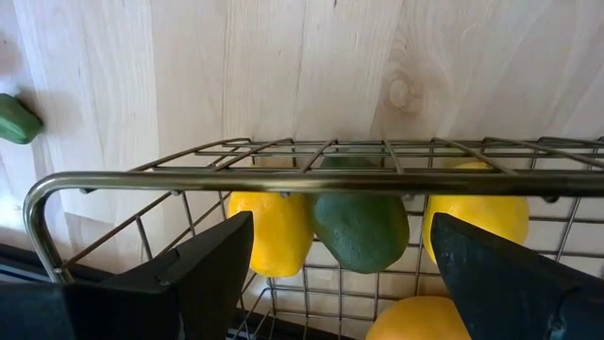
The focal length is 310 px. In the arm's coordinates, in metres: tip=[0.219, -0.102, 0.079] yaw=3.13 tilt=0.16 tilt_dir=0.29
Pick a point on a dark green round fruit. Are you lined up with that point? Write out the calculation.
Dark green round fruit: at (360, 220)
Going straight down, the gripper lands at: (343, 148)
Offset right in the image: about 0.012 m
Offset up in the image: about -0.024 m
Image right, in the arm's axes = (cos(yaw), sin(yaw)) = (cos(3.13), sin(3.13)) = (-1.000, 0.012)
Image up, in the arm's axes = (-sin(yaw), cos(yaw)) = (-0.012, -1.000)
Move = offset right * image right + offset up * image up = 0.012 * (-1.000, 0.012) + (-0.024) * (-0.012, -1.000) = (-0.012, 0.024) m
Target = tip + move = (0.219, -0.102) + (-0.012, 0.024) = (0.207, -0.078) m
Distance to move = sqrt((-0.012)^2 + 0.024^2) = 0.027 m
Lined up (within 0.02 m)? 0.027 >= 0.02, so no
